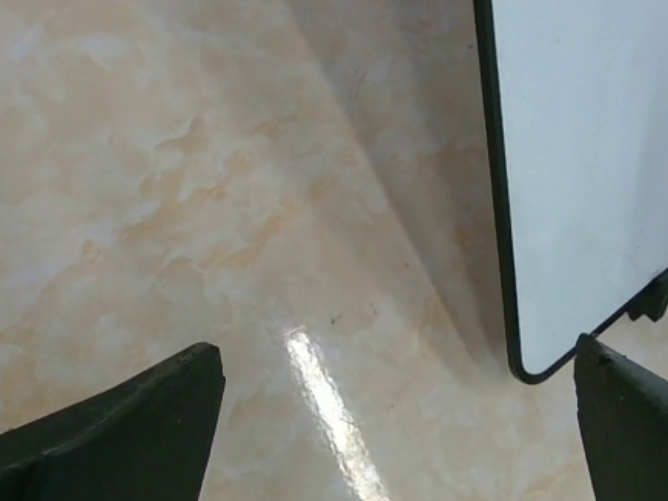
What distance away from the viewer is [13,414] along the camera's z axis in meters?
0.233

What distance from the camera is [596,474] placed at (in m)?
0.122

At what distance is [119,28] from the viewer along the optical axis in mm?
298

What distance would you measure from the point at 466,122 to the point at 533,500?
22.4cm

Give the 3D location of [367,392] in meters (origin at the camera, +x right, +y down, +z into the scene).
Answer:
(0.017, 0.070, 0.291)

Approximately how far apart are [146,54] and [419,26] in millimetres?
170

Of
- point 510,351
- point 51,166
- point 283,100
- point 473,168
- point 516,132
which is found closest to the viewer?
point 516,132

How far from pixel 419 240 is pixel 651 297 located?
0.518 feet

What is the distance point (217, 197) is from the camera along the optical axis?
0.291 m

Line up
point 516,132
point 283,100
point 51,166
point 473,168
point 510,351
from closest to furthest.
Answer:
point 516,132 < point 51,166 < point 510,351 < point 283,100 < point 473,168

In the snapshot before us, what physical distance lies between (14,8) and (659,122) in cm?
32.1

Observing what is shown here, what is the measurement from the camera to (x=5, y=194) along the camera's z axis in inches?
10.09

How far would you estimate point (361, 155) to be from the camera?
1.088 feet

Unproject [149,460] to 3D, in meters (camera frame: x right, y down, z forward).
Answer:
(-0.032, 0.037, 0.107)

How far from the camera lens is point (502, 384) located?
32.3cm

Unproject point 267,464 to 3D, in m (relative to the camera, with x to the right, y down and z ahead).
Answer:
(-0.029, 0.094, 0.262)

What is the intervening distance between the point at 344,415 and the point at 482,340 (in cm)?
9.4

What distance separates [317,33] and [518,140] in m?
0.150

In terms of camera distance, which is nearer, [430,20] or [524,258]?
[524,258]

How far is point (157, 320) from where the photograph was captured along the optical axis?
0.264 metres

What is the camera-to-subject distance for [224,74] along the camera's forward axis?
0.313 meters

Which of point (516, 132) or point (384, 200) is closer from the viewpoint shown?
point (516, 132)

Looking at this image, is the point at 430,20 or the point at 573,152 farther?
the point at 430,20
